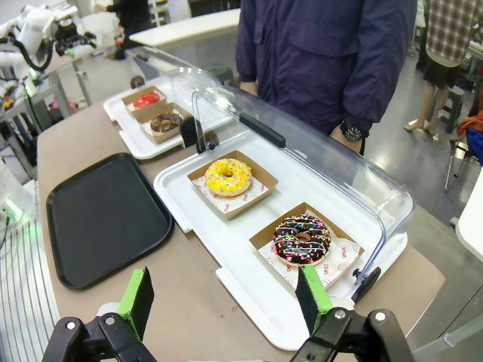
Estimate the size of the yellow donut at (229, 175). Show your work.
Actual span ≈ 8.6 cm
Edges: (205, 177), (250, 177)
Apparent span = 250 - 205 = 45 px
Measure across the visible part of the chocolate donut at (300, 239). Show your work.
Actual span ≈ 8.6 cm
Edges: (275, 246), (329, 233)
Apparent span = sqrt((329 - 275)^2 + (246 - 233)^2) = 56 px
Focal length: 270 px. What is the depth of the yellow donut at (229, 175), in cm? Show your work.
Distance = focal length * actual span / apparent span = 270 * 8.6 / 45 = 51.6 cm
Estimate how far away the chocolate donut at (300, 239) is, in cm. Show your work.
Distance = focal length * actual span / apparent span = 270 * 8.6 / 56 = 41.5 cm
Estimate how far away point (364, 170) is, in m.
0.33
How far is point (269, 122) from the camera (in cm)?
39.1
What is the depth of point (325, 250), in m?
0.39
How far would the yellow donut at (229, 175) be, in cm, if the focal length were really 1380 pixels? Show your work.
Distance = focal length * actual span / apparent span = 1380 * 8.6 / 45 = 263.7 cm
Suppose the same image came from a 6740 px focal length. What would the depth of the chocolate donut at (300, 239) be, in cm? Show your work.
Distance = focal length * actual span / apparent span = 6740 * 8.6 / 56 = 1035.1 cm
